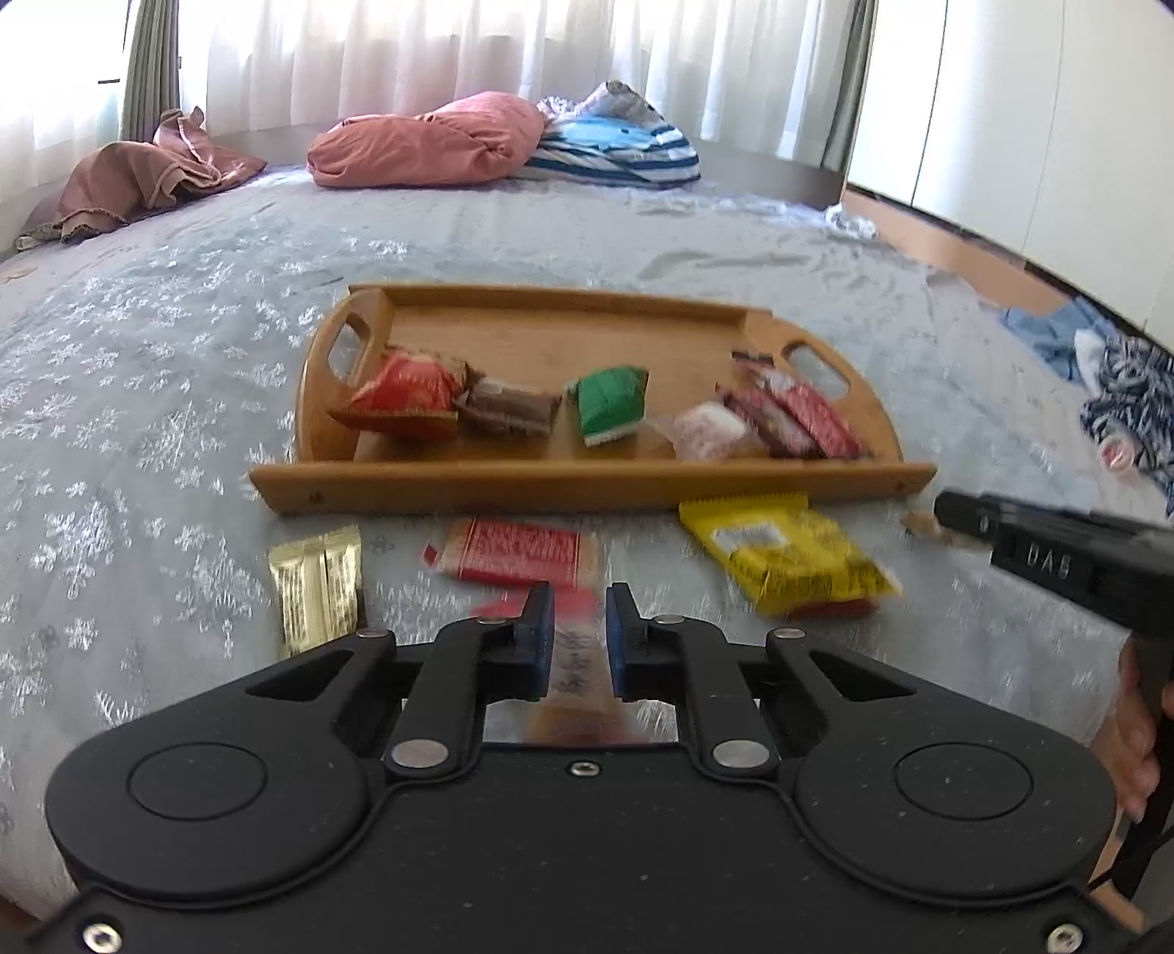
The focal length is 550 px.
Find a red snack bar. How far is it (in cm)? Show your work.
Location: (486, 551)
Endpoints: (442, 545), (599, 565)
Span in the image = sqrt((599 - 442)^2 + (565 - 545)^2) = 158 px
True span ≈ 6.7 cm
Depth = focal length * true span / span in the image = 550 * 6.7 / 158 = 23.3 cm
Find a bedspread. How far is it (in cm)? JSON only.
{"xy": [152, 349], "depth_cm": 32.8}
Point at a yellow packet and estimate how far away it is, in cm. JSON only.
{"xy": [789, 558], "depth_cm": 21.8}
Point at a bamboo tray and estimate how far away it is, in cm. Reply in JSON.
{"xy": [527, 336], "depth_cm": 40.3}
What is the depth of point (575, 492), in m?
0.251
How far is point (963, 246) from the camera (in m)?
1.073
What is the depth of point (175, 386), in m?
0.293
